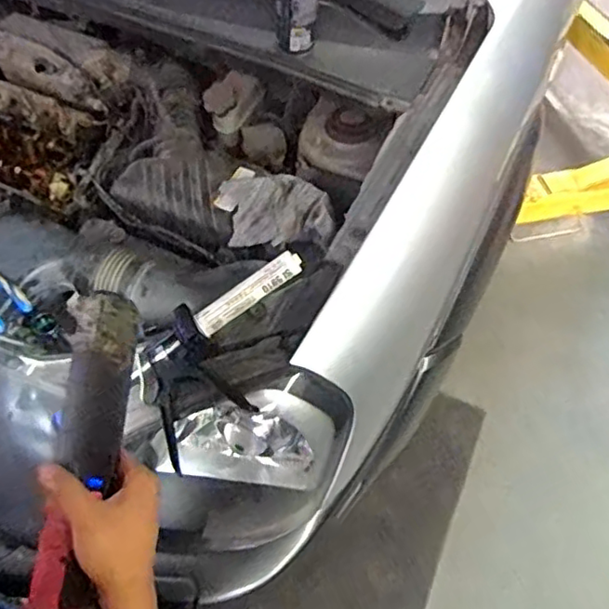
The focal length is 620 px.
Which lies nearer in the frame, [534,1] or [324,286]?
[324,286]

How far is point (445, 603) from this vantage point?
1.966m

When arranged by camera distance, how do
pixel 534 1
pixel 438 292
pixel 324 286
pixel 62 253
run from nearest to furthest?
pixel 324 286 < pixel 62 253 < pixel 438 292 < pixel 534 1

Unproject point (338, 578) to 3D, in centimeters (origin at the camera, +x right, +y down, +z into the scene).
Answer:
(8.6, 68.7, 155.1)

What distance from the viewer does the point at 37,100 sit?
132.7 cm

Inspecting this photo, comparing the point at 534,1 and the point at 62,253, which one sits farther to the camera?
the point at 534,1

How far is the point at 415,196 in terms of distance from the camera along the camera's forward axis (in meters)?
0.903

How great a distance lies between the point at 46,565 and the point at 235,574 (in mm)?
387

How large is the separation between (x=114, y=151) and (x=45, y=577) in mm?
855

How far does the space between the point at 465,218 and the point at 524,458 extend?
1.254m

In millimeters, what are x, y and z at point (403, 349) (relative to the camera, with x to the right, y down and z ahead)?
(153, 69, 953)

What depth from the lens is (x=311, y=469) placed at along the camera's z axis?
837 mm

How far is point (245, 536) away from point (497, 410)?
56.23 inches

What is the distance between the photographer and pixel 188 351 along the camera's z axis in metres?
0.776

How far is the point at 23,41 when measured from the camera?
1.276 metres

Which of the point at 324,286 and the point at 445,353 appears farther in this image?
the point at 445,353

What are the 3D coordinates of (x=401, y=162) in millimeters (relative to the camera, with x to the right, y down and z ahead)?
(139, -204, 885)

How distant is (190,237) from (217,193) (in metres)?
0.087

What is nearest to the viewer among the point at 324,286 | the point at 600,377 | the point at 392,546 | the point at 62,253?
the point at 324,286

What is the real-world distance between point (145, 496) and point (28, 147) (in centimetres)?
94.2

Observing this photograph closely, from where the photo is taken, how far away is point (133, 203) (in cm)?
104.5

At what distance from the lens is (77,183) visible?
1093mm

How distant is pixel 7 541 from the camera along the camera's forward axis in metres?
0.845
